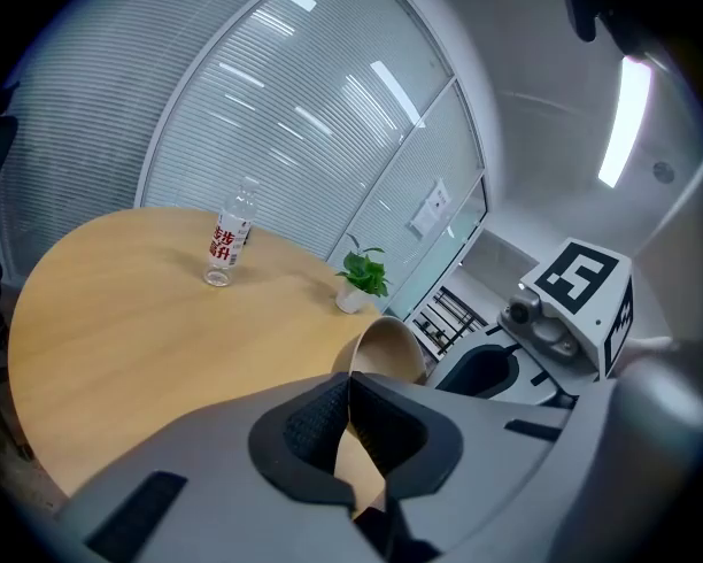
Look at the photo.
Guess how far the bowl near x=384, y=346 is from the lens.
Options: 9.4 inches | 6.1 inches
6.1 inches

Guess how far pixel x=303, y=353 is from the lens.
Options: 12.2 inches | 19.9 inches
12.2 inches

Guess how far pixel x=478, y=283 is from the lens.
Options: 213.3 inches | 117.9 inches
117.9 inches

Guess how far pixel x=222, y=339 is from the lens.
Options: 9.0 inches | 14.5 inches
9.0 inches

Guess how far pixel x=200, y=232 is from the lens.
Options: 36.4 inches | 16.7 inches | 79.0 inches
16.7 inches

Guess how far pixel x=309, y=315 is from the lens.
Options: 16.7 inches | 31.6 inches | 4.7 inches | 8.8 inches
16.7 inches

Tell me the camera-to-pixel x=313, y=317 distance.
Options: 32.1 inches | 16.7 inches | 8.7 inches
16.7 inches

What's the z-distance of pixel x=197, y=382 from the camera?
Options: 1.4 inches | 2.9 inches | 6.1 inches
6.1 inches

